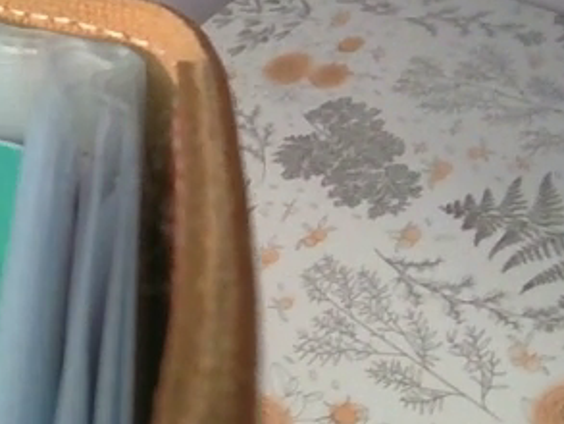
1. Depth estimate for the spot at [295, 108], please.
around 684 mm
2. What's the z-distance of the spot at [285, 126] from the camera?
around 673 mm
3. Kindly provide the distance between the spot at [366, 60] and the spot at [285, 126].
around 89 mm
